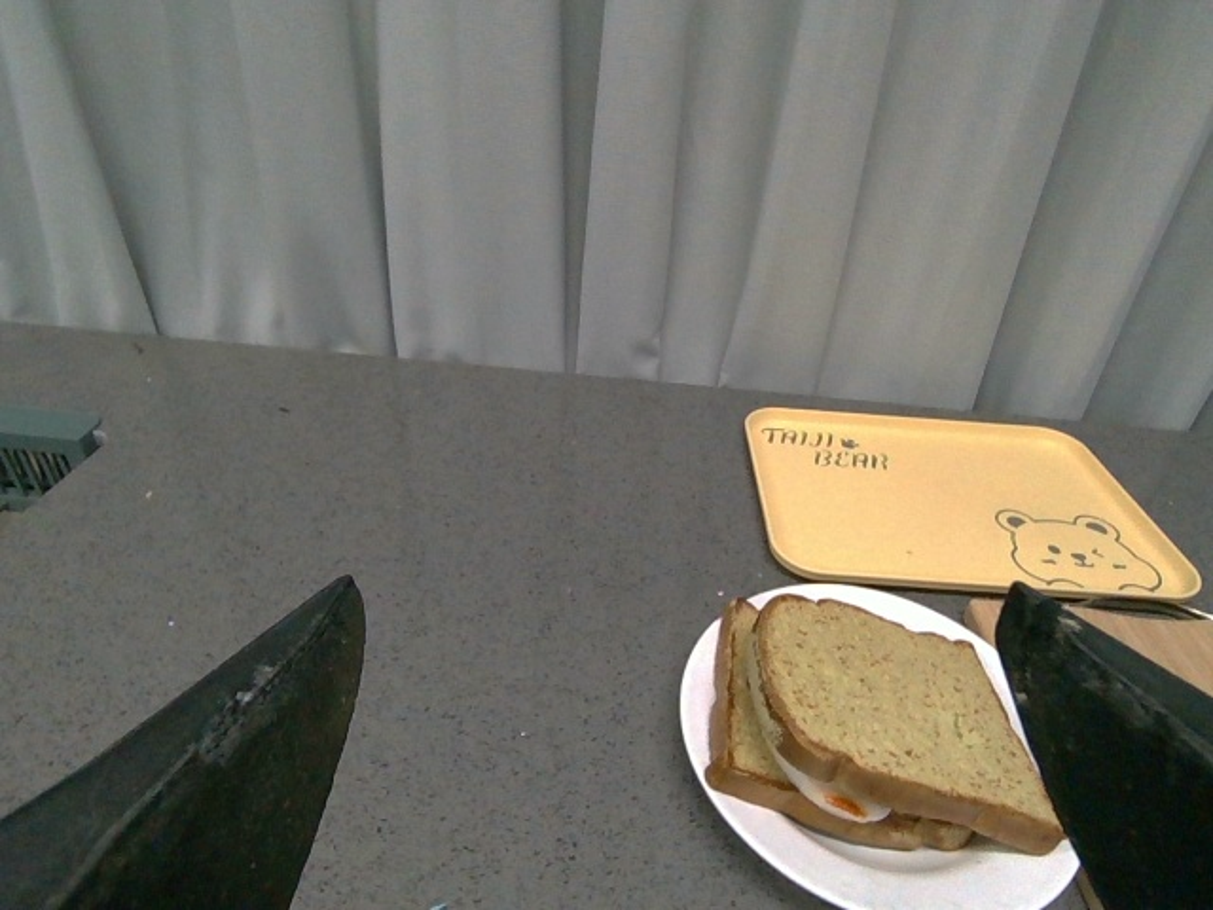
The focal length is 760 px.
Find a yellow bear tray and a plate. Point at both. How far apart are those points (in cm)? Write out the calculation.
Yellow bear tray: pixel (874, 501), depth ≈ 60.8 cm
Plate: pixel (992, 876), depth ≈ 33.1 cm
Difference in the image plane ≈ 16.0 cm
Depth difference = 60.8 − 33.1 = 27.7 cm
Distance = √(difference in the image plane² + depth difference²) = √(16.0² + 27.7²) = 32.0 cm
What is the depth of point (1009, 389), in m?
0.745
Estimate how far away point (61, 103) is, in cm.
64.9
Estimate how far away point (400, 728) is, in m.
0.400
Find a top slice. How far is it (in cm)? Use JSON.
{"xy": [882, 709], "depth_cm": 34.5}
